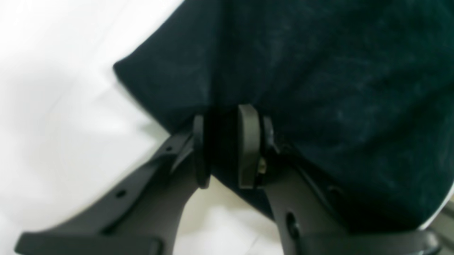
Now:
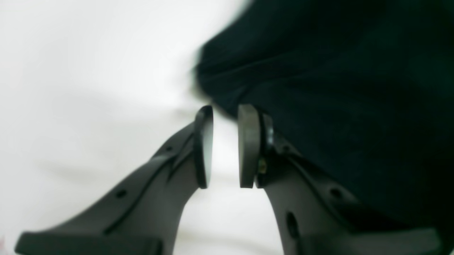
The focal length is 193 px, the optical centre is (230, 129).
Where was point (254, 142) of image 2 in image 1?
moved
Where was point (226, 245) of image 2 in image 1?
[8, 172]
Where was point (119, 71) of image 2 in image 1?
out of view
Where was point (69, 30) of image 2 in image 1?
out of view
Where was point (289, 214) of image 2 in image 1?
on the gripper
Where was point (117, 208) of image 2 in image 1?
on the gripper
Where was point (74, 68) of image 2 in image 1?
out of view
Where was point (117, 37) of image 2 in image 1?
out of view
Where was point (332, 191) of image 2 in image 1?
on the gripper
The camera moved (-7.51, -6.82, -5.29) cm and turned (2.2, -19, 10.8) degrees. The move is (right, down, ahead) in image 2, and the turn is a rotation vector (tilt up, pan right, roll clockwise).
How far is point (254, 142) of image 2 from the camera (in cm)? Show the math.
Match in image 1: it moved, so can't triangulate
Depth by eye: about 8.8 cm
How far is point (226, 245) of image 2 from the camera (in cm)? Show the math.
Match in image 1: (8, 172)
Lens distortion: too large to triangulate
Depth by eye: about 19.5 cm
